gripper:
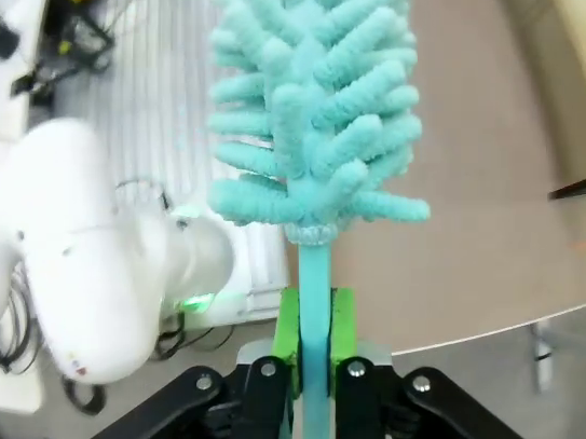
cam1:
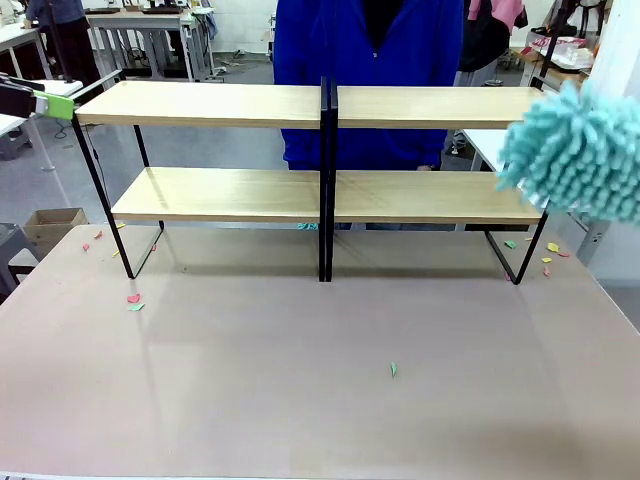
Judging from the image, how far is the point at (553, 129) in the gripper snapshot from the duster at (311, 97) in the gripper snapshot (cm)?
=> I get 54.2 centimetres.
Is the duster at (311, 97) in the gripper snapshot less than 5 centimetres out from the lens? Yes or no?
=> no
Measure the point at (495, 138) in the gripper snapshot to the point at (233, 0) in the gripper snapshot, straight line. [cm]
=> Straight line: 49.4 centimetres.
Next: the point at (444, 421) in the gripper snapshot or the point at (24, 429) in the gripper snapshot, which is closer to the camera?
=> The closer one is the point at (444, 421) in the gripper snapshot.
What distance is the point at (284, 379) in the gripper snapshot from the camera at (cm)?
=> Maybe 9.7 centimetres.
